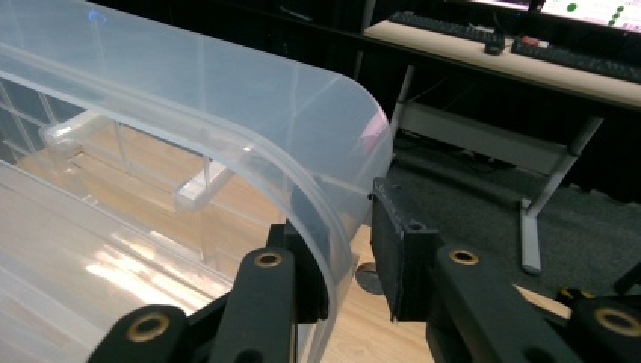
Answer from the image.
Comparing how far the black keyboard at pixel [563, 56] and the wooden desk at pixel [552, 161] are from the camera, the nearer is the black keyboard.
